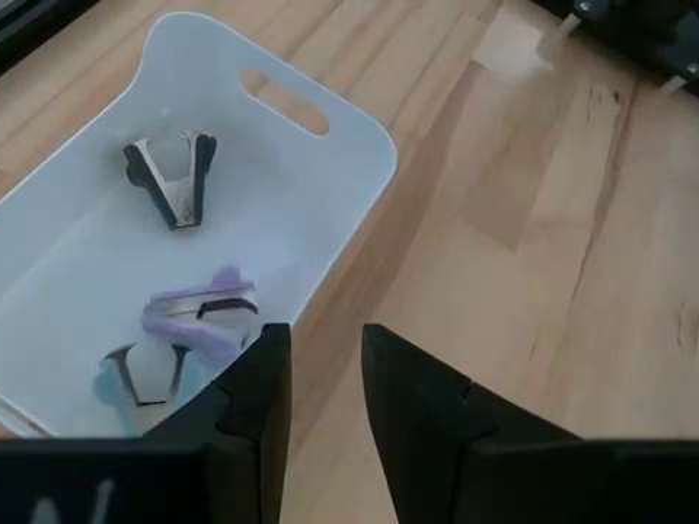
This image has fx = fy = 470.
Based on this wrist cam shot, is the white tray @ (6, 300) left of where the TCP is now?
yes
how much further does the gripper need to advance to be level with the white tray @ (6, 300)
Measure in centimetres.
about 12.1 cm
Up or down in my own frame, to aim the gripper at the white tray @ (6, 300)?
down
